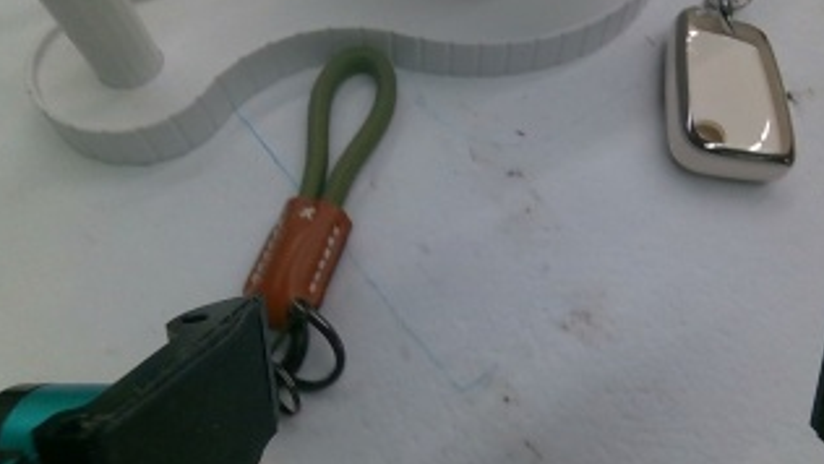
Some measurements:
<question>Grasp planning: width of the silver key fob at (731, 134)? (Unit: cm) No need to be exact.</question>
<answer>4</answer>
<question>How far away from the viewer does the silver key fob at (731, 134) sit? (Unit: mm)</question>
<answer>185</answer>
